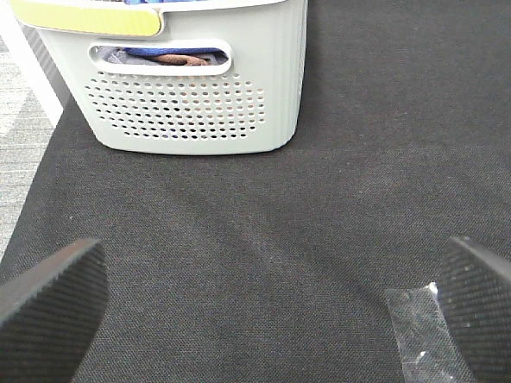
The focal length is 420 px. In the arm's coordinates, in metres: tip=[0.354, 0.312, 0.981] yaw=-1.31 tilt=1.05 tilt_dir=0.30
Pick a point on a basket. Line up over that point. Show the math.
Basket: at (186, 98)
Spot straight below the gripper: below the picture
Offset right in the picture: about -0.088 m
Offset up in the picture: about 0.245 m
Picture right, in the arm's axes = (cos(yaw), sin(yaw)) = (cos(-1.31), sin(-1.31)) = (0.258, -0.966)
Picture up, in the arm's axes = (-sin(yaw), cos(yaw)) = (0.966, 0.258)
Move = offset right * picture right + offset up * picture up = -0.088 * (0.258, -0.966) + 0.245 * (0.966, 0.258) = (0.214, 0.148) m
Goal = tip + move = (0.354, 0.312) + (0.214, 0.148) = (0.568, 0.460) m
Distance to move = sqrt(0.214^2 + 0.148^2) = 0.260 m
Already lined up (within 0.02 m)? 0.260 >= 0.02, so no
